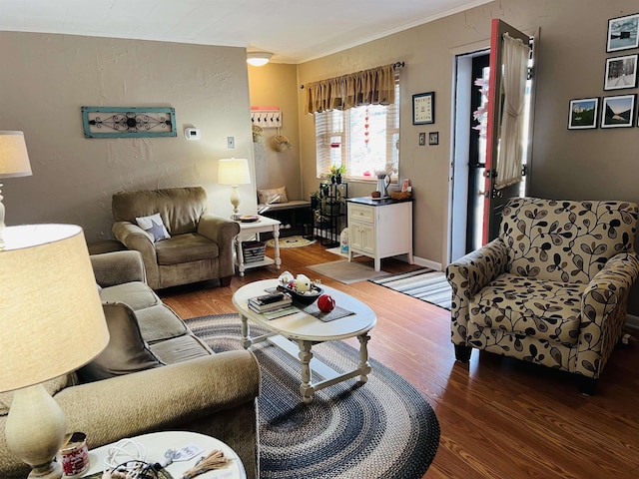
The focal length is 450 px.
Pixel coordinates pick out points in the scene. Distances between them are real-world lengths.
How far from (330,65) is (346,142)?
38.5 inches

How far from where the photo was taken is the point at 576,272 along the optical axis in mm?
2746

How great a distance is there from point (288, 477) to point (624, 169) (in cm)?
288

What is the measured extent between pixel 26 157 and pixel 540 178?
153 inches

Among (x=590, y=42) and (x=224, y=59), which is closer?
(x=590, y=42)

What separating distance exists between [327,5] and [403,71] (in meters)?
1.24

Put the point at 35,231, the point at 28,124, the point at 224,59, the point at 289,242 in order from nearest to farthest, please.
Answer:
the point at 35,231, the point at 28,124, the point at 224,59, the point at 289,242

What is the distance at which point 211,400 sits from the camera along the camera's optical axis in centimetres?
140

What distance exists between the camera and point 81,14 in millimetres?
3664

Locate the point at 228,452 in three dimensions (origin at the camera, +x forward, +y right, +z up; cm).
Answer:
(117, -24, -56)

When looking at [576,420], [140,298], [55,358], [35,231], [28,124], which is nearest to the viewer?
[55,358]

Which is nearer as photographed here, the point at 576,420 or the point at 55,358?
the point at 55,358

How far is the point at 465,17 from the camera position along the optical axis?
3900mm

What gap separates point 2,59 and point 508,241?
4.50m

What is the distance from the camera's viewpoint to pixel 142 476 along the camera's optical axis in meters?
1.06

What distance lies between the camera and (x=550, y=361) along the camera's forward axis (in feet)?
7.82

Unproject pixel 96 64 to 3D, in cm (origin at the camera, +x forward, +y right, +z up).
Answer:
(434, -215, 169)

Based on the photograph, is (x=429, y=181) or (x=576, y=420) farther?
(x=429, y=181)

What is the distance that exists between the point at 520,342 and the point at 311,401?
1.18m

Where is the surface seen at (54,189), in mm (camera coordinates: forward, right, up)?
(4355, -2564, 488)

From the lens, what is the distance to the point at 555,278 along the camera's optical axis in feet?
9.20

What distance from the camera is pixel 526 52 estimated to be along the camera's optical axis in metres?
3.33

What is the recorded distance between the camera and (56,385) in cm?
132
